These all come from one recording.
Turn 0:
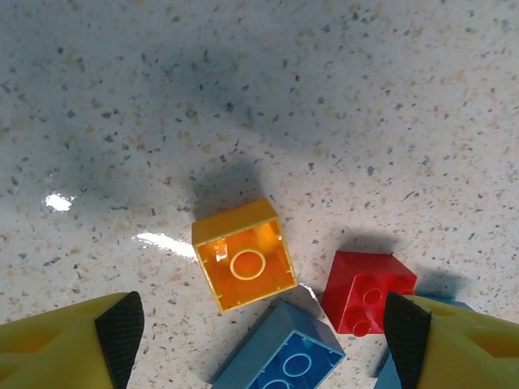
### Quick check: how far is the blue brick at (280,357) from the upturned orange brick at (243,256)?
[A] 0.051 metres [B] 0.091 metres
A

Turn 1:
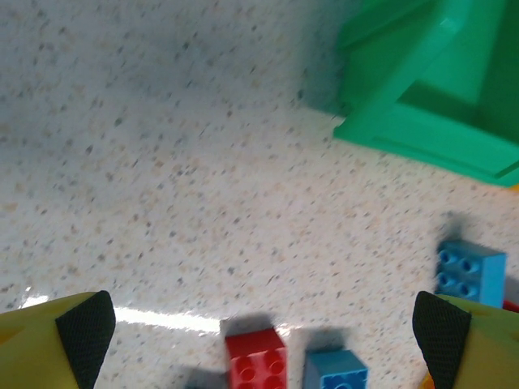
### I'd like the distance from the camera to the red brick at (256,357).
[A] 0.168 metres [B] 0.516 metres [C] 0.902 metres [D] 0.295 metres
A

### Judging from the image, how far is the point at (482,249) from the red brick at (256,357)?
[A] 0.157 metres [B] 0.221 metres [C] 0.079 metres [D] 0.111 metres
A

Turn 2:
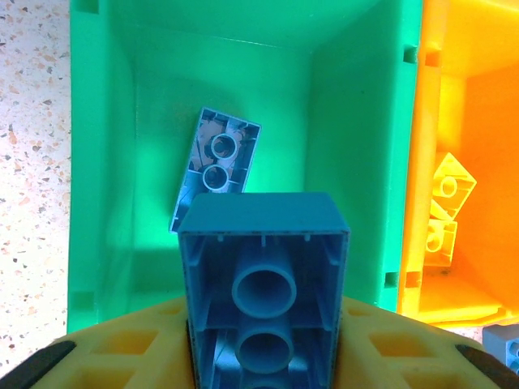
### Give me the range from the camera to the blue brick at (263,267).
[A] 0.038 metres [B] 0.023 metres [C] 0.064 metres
C

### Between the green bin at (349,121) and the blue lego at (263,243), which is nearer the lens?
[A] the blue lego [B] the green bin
A

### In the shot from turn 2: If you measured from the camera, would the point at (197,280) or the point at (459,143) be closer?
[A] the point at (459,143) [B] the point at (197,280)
B

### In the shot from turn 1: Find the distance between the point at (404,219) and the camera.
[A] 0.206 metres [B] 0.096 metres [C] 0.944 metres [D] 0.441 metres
A

